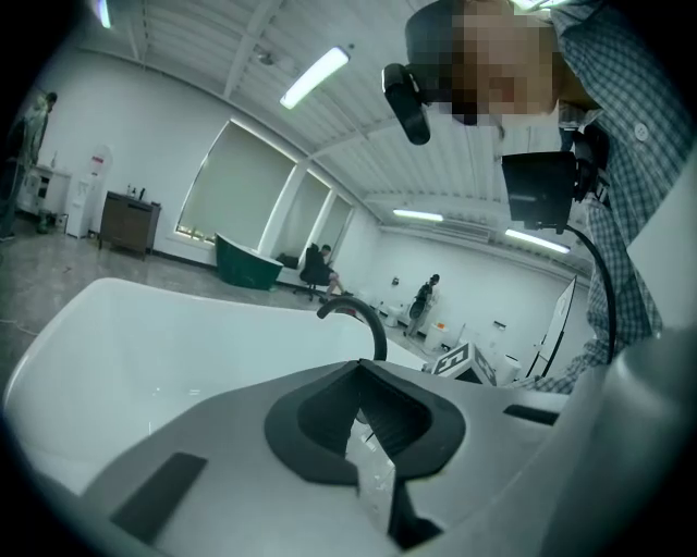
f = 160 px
<question>Calculate the distance from point (349, 200) to point (381, 313). I need it in feet.</question>
<answer>about 11.2 feet</answer>
<question>What's nearer the camera in this picture, point (381, 313) or point (349, 200)?</question>
<answer>point (349, 200)</answer>
<question>What's the camera depth reading for point (454, 174) in feet?</question>
<answer>about 7.3 feet</answer>
<question>From where this photo was taken, how far away is point (366, 261) in feet?</question>
<answer>about 17.4 feet</answer>
<question>When you look at this picture and think about how far things are from the camera, which would you say is nearer, point (264, 144) or point (398, 217)?</question>
<answer>point (264, 144)</answer>
<question>How far is point (361, 289) from where the picture was taken in feet?</question>
<answer>about 17.0 feet</answer>
